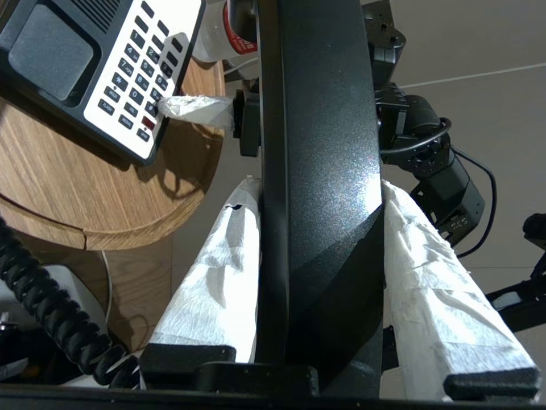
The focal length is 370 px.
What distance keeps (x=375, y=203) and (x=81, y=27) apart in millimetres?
298

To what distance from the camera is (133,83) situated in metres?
0.342

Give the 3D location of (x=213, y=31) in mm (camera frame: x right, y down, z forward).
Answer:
(-72, -214, 460)

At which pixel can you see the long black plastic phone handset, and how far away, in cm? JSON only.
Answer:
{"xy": [318, 171], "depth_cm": 9.9}

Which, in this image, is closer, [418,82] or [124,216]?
[124,216]

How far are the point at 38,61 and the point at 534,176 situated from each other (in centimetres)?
103.0

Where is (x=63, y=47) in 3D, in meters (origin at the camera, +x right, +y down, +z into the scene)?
(-0.159, -0.120, 0.288)

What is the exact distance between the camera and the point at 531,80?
919 millimetres

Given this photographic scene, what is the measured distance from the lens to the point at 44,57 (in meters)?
0.276

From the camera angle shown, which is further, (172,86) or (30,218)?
(172,86)

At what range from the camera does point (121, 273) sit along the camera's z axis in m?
1.170

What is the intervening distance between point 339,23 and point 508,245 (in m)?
0.991

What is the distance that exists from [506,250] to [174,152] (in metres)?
0.854

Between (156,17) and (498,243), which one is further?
(498,243)

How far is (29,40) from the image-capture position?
0.266 m

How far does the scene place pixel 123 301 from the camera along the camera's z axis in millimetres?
1170

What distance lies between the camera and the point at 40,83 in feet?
0.903

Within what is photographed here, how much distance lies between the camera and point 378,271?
0.098m
